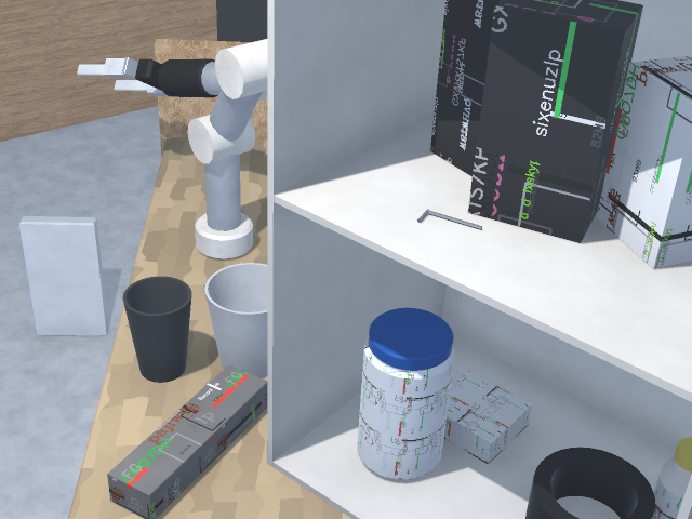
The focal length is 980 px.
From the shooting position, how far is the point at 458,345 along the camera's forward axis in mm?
1100

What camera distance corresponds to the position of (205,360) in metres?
1.071

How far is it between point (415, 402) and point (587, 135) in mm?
296

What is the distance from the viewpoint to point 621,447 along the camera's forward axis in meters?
0.975

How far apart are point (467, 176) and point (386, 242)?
12.9 cm

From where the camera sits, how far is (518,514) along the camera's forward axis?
897 millimetres

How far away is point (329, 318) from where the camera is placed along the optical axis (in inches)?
36.19

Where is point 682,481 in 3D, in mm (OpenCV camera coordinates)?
(291, 192, 840)

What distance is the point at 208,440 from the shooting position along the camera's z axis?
92.3cm

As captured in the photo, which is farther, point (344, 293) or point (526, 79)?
point (344, 293)

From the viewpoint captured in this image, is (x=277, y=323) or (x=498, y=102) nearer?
(x=498, y=102)

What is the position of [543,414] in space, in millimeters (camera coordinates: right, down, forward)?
(204, 160, 1010)

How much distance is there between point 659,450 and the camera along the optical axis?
973 mm

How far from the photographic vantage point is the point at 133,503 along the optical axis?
882 millimetres

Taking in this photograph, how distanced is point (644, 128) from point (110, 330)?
1.938 meters

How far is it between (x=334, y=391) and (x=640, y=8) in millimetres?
480

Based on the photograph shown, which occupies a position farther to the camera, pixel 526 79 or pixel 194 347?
pixel 194 347

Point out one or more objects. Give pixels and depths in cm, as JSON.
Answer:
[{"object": "hex key", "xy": [449, 218], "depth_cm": 75.6}, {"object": "box", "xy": [187, 443], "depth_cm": 91.5}, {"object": "jar", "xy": [404, 393], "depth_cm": 86.0}]
